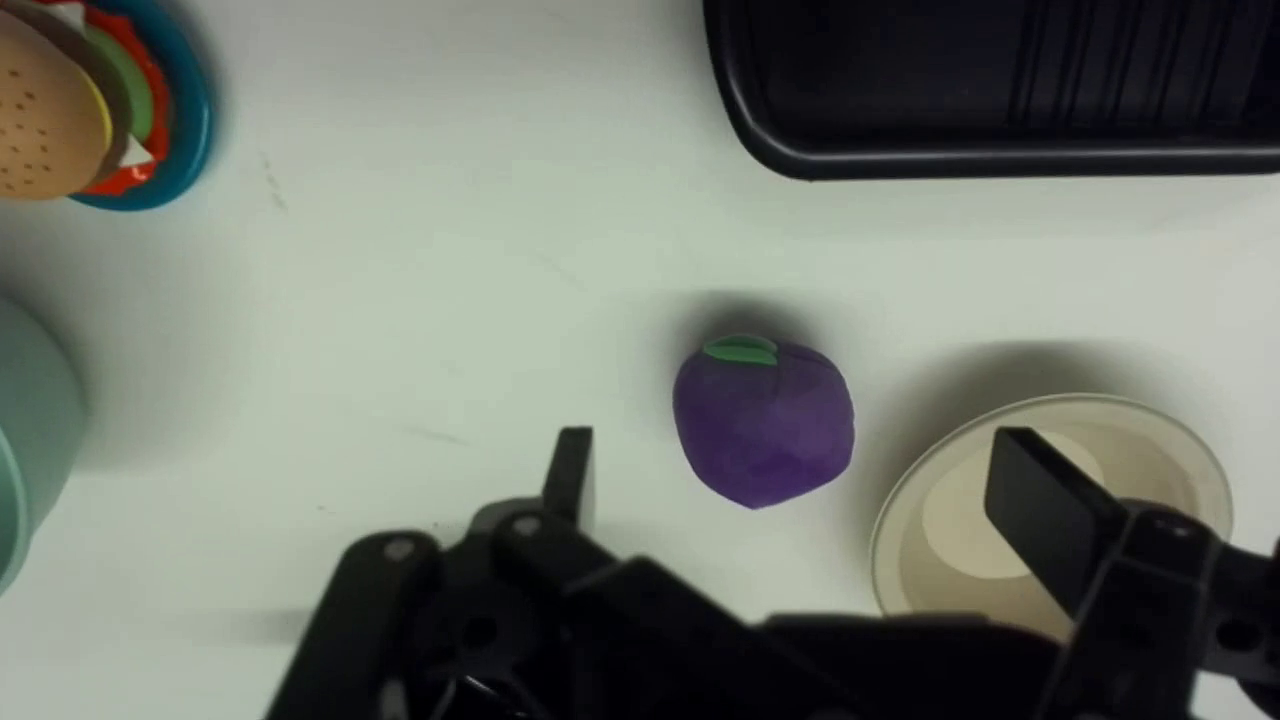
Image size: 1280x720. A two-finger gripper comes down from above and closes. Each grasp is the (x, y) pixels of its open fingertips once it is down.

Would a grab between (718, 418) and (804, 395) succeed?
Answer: No

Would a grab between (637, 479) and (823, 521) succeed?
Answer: No

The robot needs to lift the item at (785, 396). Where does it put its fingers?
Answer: [[659, 433], [867, 379]]

